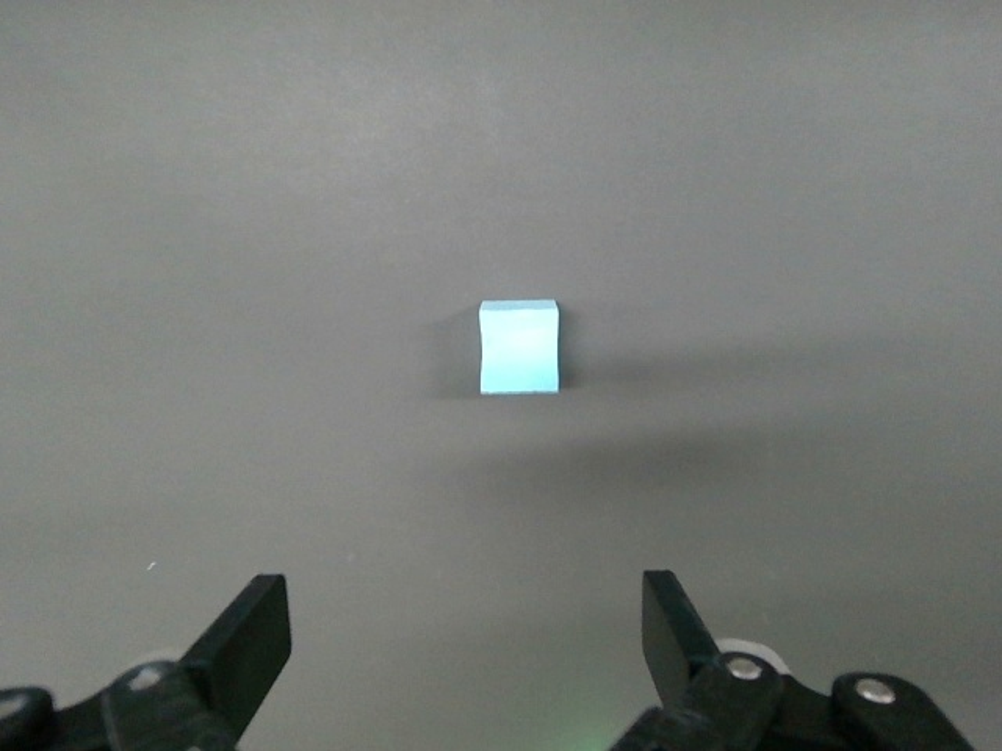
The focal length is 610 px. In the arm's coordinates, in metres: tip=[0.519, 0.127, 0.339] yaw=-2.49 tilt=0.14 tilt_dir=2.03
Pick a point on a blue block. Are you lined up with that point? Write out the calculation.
Blue block: pixel (520, 329)
Going straight down, the gripper lands at: (502, 378)
Error right in the picture ≈ 0.014 m
Error up in the picture ≈ 0.036 m
Picture right, in the arm's axes = (cos(yaw), sin(yaw)) = (cos(-2.49), sin(-2.49)) = (-0.795, -0.606)
Picture up, in the arm's axes = (-sin(yaw), cos(yaw)) = (0.606, -0.795)
Move = error right × picture right + error up × picture up = 0.014 × (-0.795, -0.606) + 0.036 × (0.606, -0.795) = (0.011, -0.037) m
Goal = tip + move = (0.519, 0.127) + (0.011, -0.037) = (0.530, 0.090) m
Length of the move = √(0.011² + (-0.037)²) = 0.039 m
Lined up (within 0.02 m)? 0.039 ≥ 0.02, so no
